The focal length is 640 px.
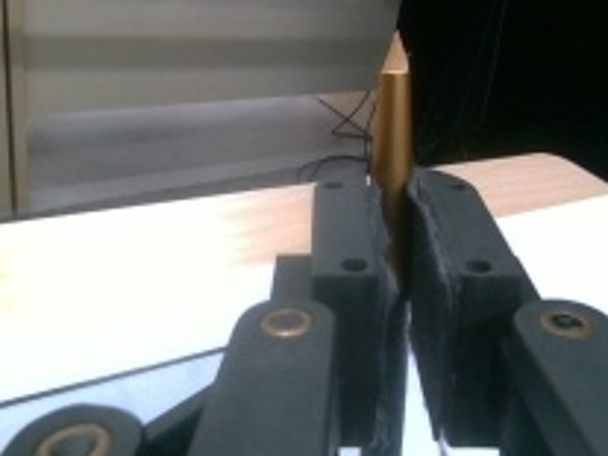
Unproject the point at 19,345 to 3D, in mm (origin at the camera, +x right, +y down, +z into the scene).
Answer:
(-115, 47, 265)

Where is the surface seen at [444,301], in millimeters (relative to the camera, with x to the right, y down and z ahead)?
(18, 9, 81)

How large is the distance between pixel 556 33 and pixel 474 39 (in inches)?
7.51

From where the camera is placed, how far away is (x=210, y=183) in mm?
1749

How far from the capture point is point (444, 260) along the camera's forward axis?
8.3cm

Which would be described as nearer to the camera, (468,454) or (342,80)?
(468,454)

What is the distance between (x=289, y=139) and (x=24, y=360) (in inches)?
69.05

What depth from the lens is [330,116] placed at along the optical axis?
6.872 feet

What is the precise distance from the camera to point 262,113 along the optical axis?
1.994m

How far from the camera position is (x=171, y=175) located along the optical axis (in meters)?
1.731

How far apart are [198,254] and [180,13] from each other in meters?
1.203

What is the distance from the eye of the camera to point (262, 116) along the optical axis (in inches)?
78.37

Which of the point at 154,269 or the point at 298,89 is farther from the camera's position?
the point at 298,89

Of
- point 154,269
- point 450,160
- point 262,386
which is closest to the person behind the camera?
point 262,386

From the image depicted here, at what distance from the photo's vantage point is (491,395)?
0.082 metres

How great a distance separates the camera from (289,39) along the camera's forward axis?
1.642 meters

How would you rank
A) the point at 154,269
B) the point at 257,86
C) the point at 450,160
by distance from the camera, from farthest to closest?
1. the point at 257,86
2. the point at 450,160
3. the point at 154,269

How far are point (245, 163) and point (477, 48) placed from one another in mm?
771

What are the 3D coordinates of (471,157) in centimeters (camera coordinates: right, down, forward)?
(40.0, -16.9, 149.7)

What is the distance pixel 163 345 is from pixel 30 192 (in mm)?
1391

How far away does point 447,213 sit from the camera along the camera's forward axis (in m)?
0.093

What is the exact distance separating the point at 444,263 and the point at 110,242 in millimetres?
308

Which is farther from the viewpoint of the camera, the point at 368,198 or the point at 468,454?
the point at 468,454
